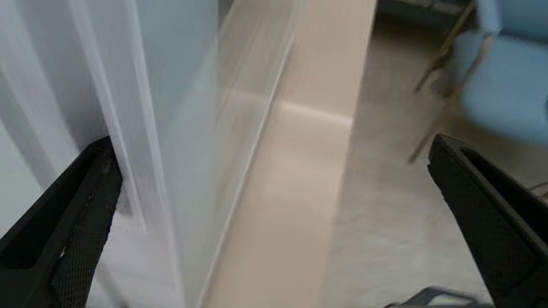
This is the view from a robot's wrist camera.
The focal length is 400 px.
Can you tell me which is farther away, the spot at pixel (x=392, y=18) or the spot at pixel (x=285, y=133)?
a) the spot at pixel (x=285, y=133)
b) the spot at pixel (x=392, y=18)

b

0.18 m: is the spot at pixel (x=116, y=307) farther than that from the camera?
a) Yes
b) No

a

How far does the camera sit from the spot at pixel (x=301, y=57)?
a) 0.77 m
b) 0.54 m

b

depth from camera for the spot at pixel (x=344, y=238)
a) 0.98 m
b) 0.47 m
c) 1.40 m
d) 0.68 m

c

